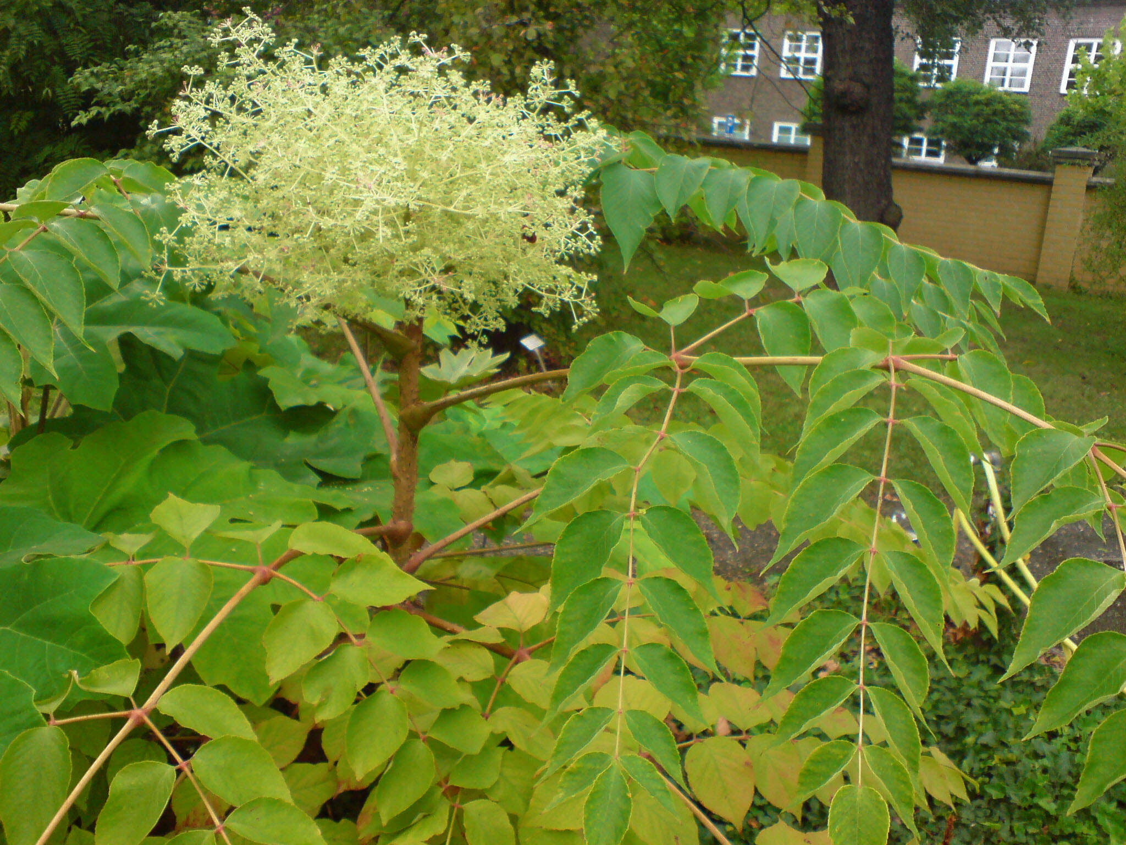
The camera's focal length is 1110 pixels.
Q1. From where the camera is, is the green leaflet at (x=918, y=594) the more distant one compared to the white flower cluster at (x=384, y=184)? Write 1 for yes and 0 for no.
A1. 0

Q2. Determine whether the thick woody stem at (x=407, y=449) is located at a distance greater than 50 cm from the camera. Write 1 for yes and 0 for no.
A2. 1

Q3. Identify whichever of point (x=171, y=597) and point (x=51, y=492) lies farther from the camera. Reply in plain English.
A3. Point (x=51, y=492).

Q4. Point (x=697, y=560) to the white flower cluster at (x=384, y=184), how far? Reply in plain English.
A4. About 43 cm.

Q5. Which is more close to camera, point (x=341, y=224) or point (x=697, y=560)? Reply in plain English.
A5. That would be point (x=697, y=560).

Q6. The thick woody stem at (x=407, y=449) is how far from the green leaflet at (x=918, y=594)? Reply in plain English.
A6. Straight line: 53 cm.

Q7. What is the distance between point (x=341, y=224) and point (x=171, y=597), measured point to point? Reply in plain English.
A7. roughly 35 cm

